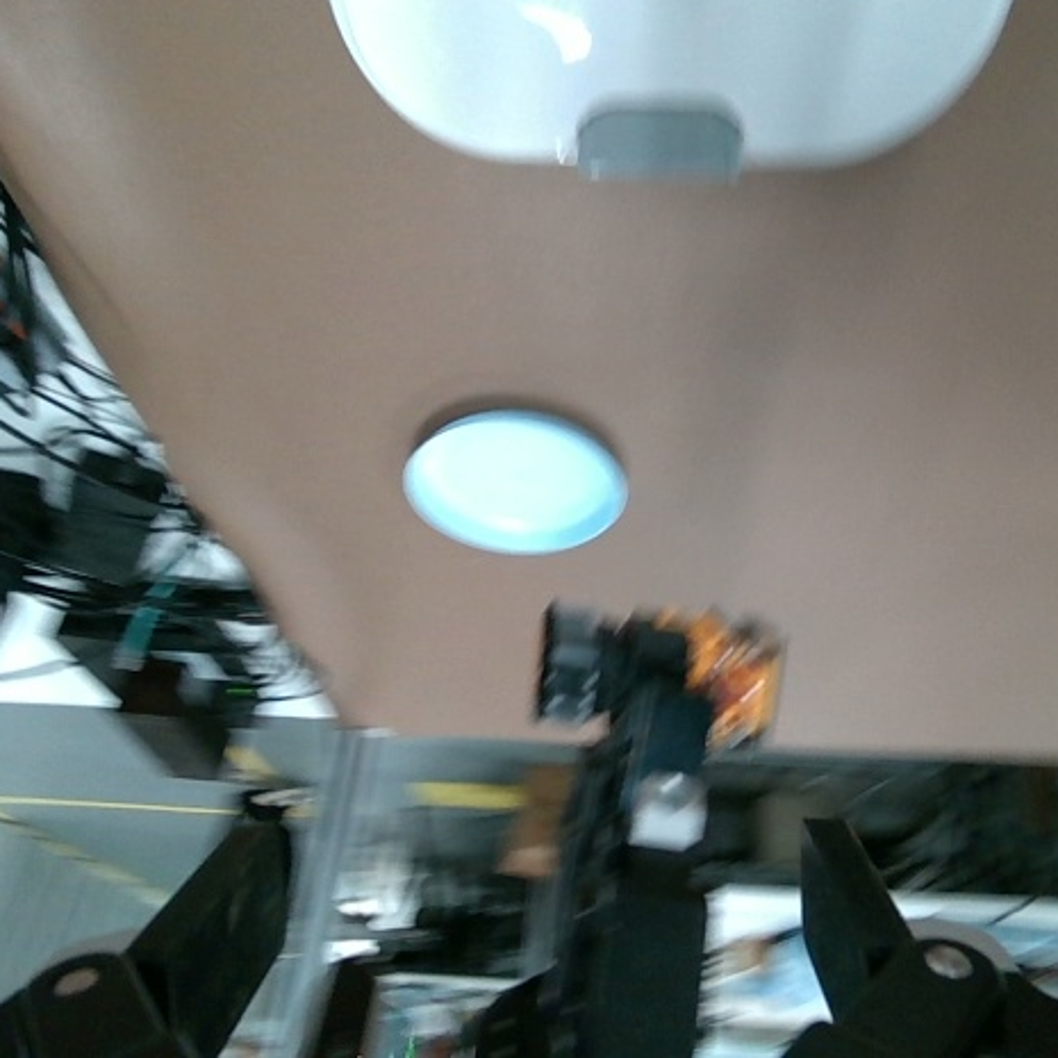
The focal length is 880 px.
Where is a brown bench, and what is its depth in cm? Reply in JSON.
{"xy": [961, 401], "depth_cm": 67.0}
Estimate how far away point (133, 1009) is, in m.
0.098
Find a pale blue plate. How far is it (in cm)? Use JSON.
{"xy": [515, 483], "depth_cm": 78.2}
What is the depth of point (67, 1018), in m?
0.096
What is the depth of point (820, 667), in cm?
105.8
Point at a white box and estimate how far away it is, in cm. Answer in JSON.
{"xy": [663, 46], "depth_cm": 31.8}
